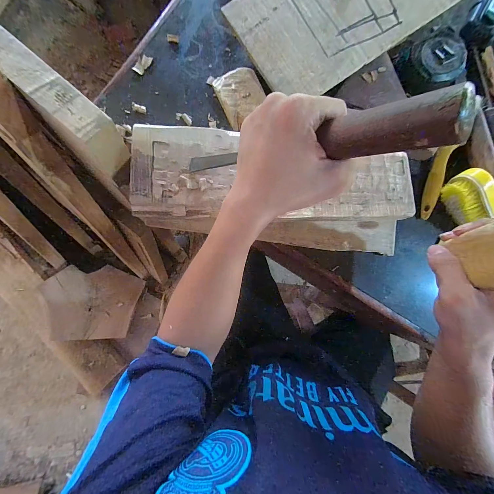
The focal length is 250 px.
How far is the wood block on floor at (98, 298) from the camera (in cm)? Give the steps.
Edges: (39, 287), (144, 287)
Real size ≈ 38.4 cm
Size in the image = 144 - 39 = 105 px
Distance = focal length × real size / size in the image = 250 × 38.4 / 105 = 91.4 cm
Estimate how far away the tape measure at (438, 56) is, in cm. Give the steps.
Edges: (410, 65), (467, 50)
Real size ≈ 8.4 cm
Size in the image = √((467 - 410)² + (65 - 50)²) = 59 px
Distance = focal length × real size / size in the image = 250 × 8.4 / 59 = 35.6 cm
